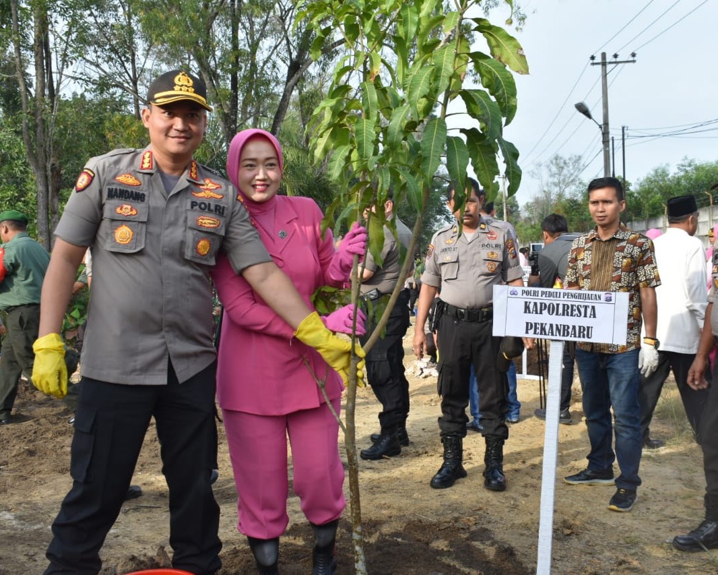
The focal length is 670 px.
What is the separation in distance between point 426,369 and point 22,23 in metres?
9.18

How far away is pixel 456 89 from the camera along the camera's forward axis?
222 cm

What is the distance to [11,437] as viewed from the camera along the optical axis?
5.44m

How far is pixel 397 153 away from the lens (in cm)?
221

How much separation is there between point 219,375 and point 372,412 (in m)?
3.95

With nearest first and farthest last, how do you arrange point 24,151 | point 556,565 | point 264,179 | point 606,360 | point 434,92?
point 434,92, point 264,179, point 556,565, point 606,360, point 24,151

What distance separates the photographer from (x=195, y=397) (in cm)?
242

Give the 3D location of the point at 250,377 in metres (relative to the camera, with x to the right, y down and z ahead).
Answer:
(-0.43, 0.35, 2.62)

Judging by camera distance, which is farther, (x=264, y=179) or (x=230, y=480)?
(x=230, y=480)

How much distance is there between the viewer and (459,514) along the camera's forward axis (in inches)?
148

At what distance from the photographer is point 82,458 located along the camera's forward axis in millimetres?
2240

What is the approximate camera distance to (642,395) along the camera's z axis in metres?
4.79

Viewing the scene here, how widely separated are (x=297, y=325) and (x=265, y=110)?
505 inches

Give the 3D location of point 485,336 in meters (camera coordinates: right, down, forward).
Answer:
(0.79, 0.30, 4.15)

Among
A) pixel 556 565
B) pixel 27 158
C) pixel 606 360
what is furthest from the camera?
pixel 27 158

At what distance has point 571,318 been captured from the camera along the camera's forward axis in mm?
2580

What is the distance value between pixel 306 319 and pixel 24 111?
439 inches

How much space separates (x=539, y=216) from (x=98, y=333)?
6999cm

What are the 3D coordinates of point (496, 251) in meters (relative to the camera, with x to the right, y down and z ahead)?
(0.88, -0.23, 4.26)

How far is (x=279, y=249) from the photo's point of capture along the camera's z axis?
2.66m

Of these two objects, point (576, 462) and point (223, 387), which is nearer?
point (223, 387)

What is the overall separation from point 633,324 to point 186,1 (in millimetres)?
10996

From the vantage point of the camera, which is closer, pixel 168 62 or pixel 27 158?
pixel 27 158
